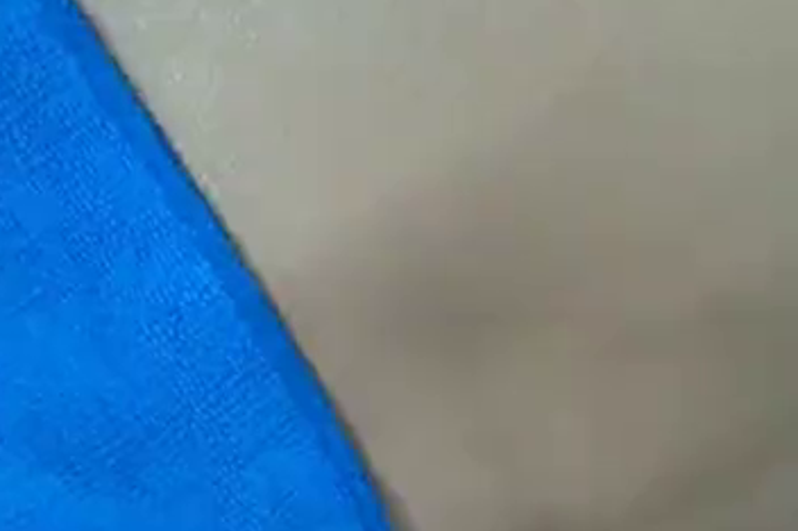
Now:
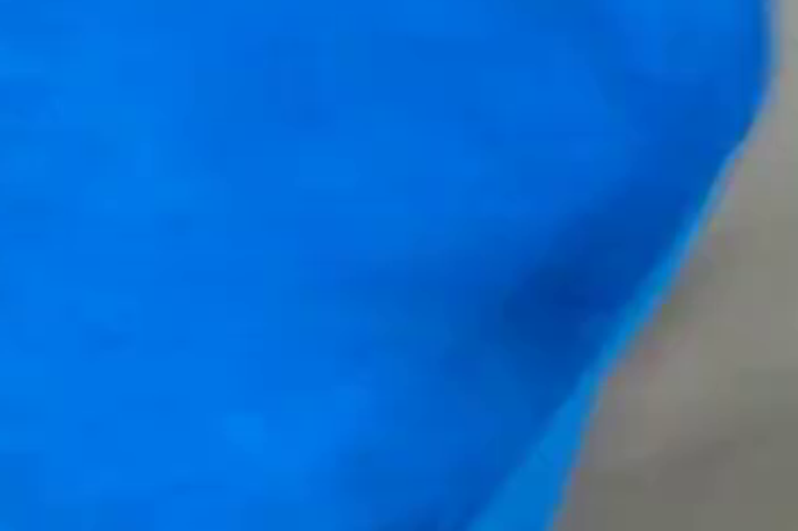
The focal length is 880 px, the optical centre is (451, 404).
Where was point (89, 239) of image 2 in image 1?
out of view
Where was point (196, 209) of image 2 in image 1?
out of view
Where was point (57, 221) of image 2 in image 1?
out of view
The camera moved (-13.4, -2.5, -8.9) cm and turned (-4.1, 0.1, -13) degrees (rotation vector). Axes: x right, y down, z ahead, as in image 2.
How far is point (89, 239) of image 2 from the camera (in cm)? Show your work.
Match in image 1: out of view, so can't triangulate
Estimated depth ≈ 24.5 cm
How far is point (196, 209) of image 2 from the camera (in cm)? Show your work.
Match in image 1: out of view, so can't triangulate
Estimated depth ≈ 24.1 cm
